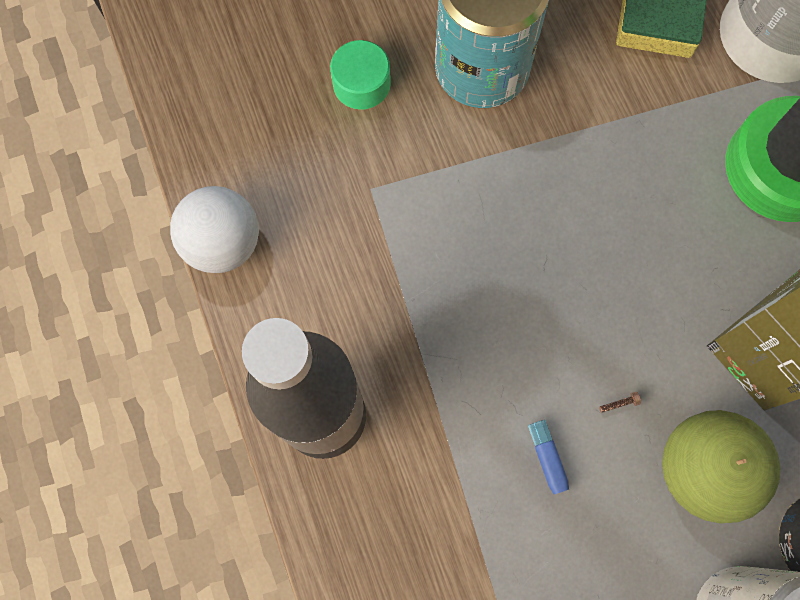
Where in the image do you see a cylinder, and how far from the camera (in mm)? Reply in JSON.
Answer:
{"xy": [360, 74], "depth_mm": 654}

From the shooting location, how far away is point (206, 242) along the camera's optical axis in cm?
59.2

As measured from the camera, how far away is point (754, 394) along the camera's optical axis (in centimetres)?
60.7

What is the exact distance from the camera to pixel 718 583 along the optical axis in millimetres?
555

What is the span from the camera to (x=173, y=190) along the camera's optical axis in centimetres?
66.2

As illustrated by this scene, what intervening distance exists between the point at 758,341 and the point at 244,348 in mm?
336

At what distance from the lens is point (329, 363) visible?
18.01 inches

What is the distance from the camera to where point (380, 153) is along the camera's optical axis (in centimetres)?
66.8

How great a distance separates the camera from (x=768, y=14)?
2.024ft

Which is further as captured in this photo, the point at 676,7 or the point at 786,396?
the point at 676,7

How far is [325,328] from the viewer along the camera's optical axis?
2.078 ft

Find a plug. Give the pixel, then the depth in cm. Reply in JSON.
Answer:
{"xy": [549, 457], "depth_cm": 59.4}

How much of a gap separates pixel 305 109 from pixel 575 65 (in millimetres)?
214

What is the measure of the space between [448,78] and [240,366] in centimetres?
26.2

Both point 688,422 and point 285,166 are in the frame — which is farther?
point 285,166

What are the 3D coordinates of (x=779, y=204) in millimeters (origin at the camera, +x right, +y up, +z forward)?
(269, 68, 620)

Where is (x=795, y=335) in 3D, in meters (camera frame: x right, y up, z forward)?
(0.230, -0.021, 0.510)

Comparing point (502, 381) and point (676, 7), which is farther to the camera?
point (676, 7)

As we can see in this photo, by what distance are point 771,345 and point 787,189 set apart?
13.7 cm
